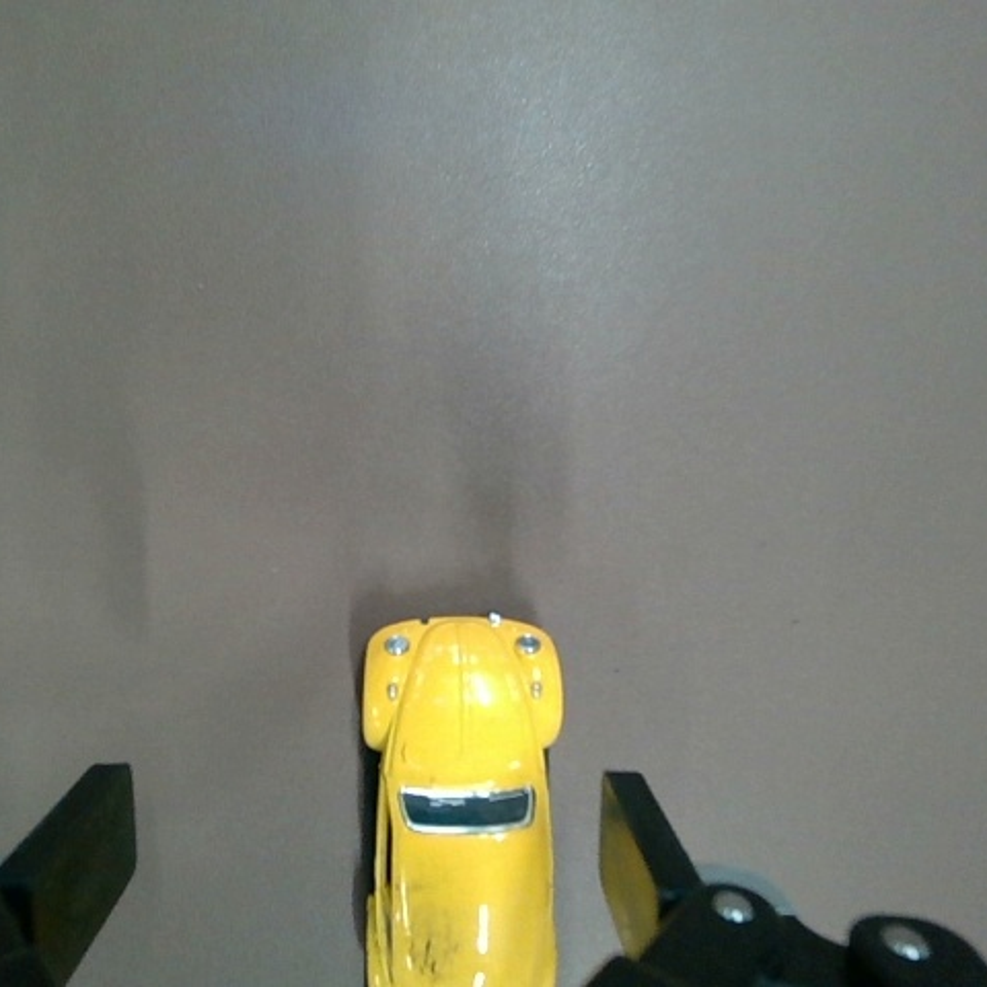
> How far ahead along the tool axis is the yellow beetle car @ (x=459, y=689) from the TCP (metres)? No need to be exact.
About 0.01 metres, forward only.
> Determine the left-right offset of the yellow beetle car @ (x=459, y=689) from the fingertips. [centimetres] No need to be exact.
Looks like 2 centimetres right.
